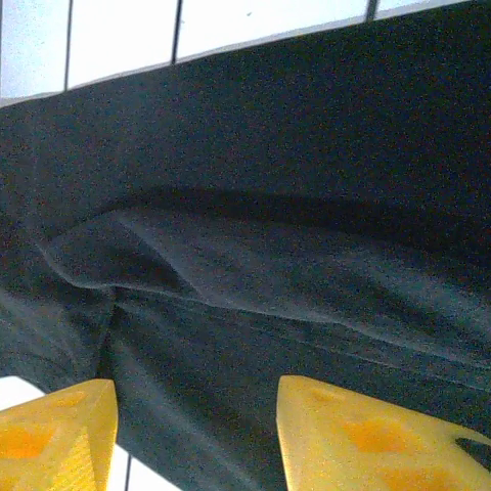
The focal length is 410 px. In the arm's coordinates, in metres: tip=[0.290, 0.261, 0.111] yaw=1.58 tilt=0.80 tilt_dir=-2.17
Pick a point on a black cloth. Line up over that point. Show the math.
Black cloth: at (198, 230)
Going straight down, the gripper lands at: (342, 325)
Offset right in the picture ≈ -0.057 m
Offset up in the picture ≈ 0.040 m
Picture right, in the arm's axes = (cos(yaw), sin(yaw)) = (cos(1.58), sin(1.58)) = (-0.009, 1.000)
Picture up, in the arm's axes = (-sin(yaw), cos(yaw)) = (-1.000, -0.009)
Move = offset right * picture right + offset up * picture up = -0.057 * (-0.009, 1.000) + 0.040 * (-1.000, -0.009) = (-0.039, -0.057) m
New position = tip + move = (0.290, 0.261) + (-0.039, -0.057) = (0.251, 0.204) m
Distance to move = sqrt((-0.039)^2 + (-0.057)^2) = 0.069 m
Lined up to begin with (within 0.02 m)? 0.069 >= 0.02, so no
